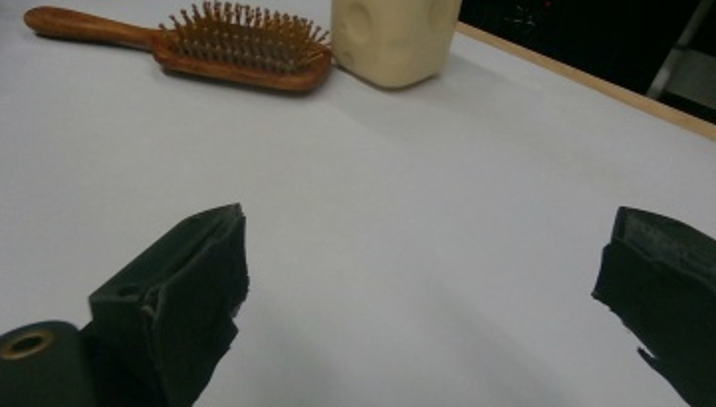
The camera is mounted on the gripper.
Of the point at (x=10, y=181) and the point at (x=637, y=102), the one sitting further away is the point at (x=637, y=102).
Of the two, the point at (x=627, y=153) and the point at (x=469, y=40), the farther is the point at (x=469, y=40).
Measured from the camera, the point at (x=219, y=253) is 80 mm away.
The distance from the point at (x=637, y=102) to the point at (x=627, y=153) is 167 mm.
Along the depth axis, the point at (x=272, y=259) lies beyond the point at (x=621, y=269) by 120 mm.
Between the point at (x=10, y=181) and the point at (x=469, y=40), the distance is 418 mm.
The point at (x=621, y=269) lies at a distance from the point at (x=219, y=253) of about 78 mm.
